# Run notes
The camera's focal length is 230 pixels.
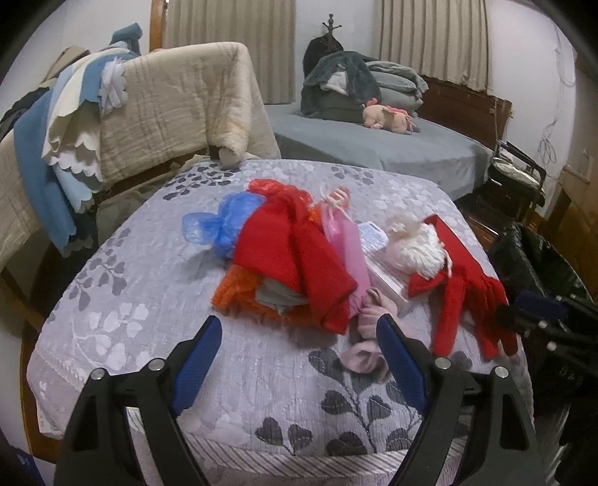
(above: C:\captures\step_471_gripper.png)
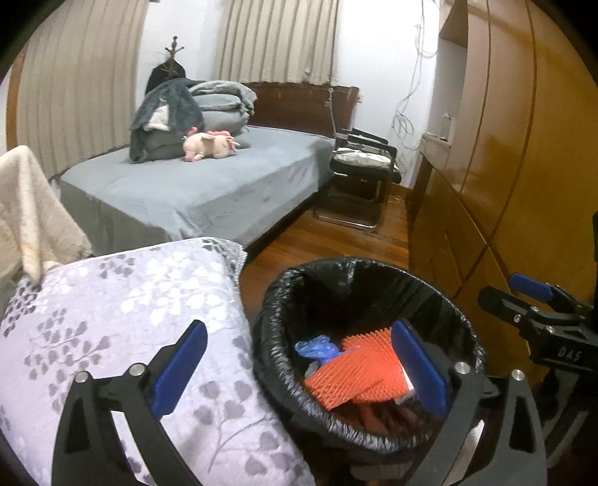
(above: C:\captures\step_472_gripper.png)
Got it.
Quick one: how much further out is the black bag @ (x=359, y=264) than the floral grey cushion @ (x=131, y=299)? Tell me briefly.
Estimated 11.1 cm.
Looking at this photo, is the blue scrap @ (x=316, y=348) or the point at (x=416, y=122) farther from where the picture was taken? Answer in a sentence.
The point at (x=416, y=122) is more distant.
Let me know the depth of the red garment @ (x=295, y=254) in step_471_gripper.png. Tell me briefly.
About 15.3 cm.
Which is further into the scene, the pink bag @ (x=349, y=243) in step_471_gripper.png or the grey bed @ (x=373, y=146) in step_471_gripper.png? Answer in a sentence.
The more distant is the grey bed.
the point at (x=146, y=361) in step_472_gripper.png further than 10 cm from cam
yep
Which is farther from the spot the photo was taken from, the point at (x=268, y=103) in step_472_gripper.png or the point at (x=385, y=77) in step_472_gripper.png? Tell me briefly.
Probably the point at (x=268, y=103) in step_472_gripper.png.
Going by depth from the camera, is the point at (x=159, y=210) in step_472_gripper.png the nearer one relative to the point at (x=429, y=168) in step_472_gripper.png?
yep
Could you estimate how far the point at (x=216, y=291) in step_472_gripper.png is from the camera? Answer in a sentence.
I'd estimate 32.8 cm.
